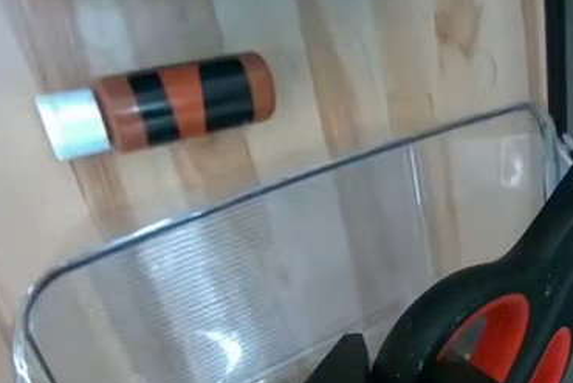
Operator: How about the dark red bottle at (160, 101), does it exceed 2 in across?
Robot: no
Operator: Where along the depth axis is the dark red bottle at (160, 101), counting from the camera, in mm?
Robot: 212 mm
